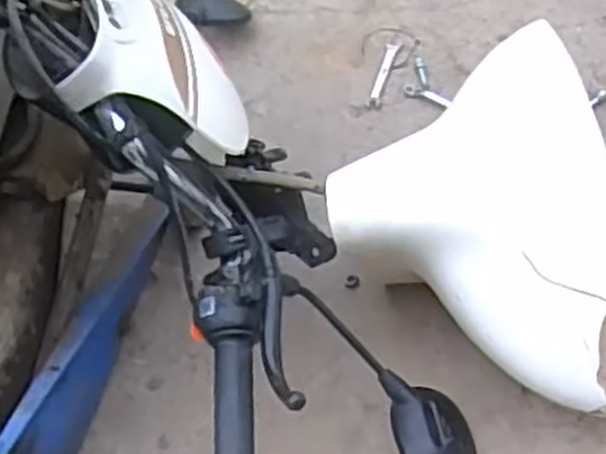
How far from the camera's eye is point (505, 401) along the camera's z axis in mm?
872

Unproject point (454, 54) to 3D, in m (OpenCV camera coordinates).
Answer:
(0.212, -0.240, 1.152)

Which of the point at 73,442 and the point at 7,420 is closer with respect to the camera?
the point at 7,420

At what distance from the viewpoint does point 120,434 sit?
3.150 feet

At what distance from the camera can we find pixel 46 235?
92.4 centimetres

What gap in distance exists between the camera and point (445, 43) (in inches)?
46.03

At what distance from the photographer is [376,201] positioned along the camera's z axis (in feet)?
2.61

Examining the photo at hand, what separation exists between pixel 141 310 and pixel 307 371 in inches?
8.67

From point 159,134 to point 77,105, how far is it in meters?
0.07

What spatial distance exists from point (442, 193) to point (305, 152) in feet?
1.17

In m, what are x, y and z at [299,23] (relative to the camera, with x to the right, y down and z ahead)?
(0.002, -0.295, 1.259)

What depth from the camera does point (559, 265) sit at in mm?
725

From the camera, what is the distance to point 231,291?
77.3cm

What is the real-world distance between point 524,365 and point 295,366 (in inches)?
11.46

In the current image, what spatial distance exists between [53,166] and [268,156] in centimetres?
22.2

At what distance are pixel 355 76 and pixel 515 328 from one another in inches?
20.92

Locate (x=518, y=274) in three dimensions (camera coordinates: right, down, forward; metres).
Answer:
(0.199, 0.043, 0.744)

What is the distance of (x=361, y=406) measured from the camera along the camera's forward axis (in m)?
0.91

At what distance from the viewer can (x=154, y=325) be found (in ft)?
3.33
